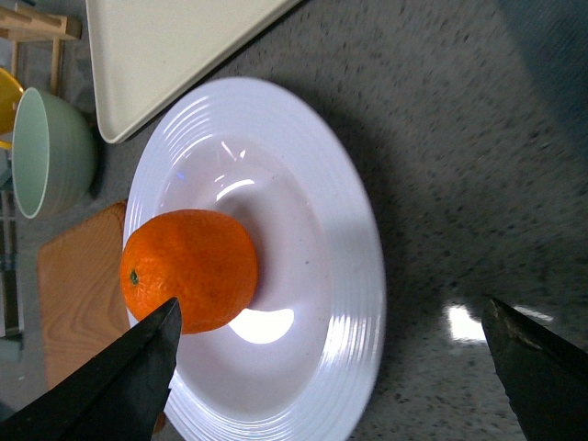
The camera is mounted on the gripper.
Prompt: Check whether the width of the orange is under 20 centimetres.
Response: Yes

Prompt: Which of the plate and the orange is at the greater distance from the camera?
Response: orange

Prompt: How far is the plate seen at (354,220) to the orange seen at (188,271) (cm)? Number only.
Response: 8.4

